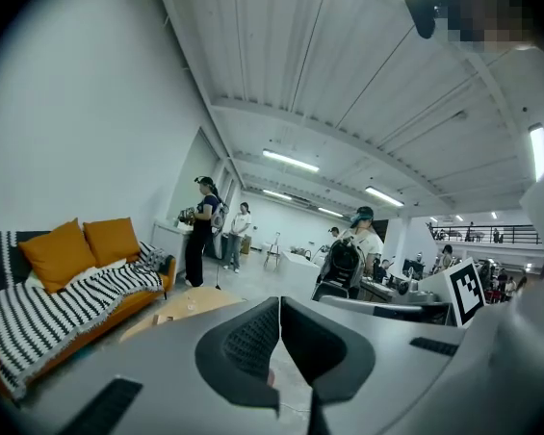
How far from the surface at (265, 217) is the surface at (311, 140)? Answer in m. 2.80 m
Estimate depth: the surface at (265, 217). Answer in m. The camera is 4.75 m from the surface at (265, 217).
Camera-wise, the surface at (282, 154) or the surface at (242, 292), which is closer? The surface at (242, 292), by the look of it.
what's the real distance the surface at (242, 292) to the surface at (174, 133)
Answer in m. About 2.60 m, straight-line.
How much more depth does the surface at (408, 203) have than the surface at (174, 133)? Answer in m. Just about 1.69 m.
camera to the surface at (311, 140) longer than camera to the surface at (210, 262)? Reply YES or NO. NO
